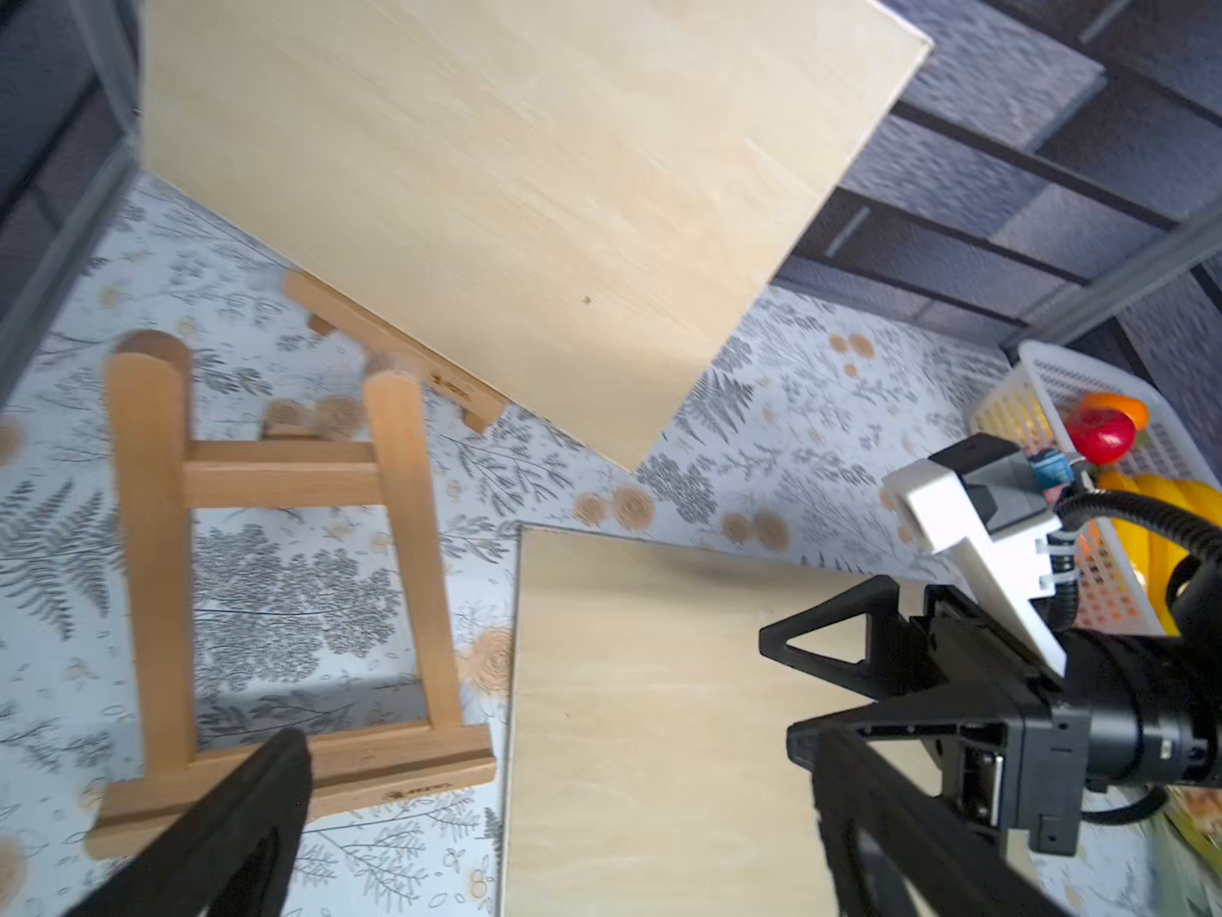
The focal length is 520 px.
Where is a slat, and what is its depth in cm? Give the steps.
Location: (270, 472)
Opposite edges: (282, 440), (282, 507)
Apparent size = 507 - 440 = 67 px
True size ≈ 2.3 cm
Distance = focal length · true size / apparent size = 520 · 2.3 / 67 = 17.9 cm
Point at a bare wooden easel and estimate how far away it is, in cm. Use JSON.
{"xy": [377, 766], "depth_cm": 27.9}
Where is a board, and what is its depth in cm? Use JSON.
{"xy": [551, 179], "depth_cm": 32.8}
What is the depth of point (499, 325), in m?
0.384
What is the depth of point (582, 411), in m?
0.400
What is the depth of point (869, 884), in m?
0.079
